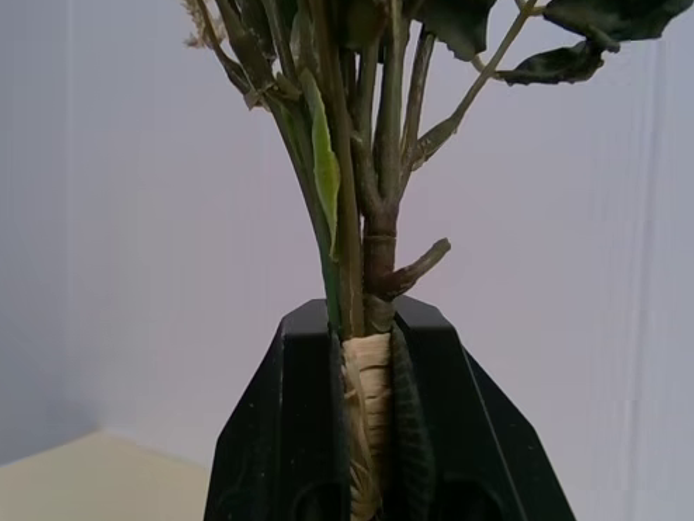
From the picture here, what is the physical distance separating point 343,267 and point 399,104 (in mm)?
26

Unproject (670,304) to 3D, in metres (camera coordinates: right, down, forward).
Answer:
(0.270, 0.037, 0.480)

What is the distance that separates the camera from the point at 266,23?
85mm

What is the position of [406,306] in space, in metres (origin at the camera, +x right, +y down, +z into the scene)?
(0.009, 0.007, 0.086)

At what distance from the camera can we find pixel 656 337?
0.485 m

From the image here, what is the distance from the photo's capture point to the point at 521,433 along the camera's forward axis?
0.067m

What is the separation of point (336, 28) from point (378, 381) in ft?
0.165

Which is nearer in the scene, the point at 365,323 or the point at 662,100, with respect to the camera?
the point at 365,323

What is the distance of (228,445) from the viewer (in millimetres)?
65

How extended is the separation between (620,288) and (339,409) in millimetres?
491

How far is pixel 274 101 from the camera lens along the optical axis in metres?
0.084

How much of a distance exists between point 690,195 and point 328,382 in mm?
496

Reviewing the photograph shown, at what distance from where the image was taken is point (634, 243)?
48.9cm

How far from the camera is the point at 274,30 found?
0.085 meters

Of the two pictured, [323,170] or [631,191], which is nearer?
[323,170]

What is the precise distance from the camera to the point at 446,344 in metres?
0.076

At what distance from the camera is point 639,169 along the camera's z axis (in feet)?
1.589

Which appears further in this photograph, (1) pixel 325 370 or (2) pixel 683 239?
(2) pixel 683 239

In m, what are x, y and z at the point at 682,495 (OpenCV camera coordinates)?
(0.285, 0.200, 0.480)

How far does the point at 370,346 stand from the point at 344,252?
0.046 feet

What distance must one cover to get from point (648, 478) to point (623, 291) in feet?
0.541
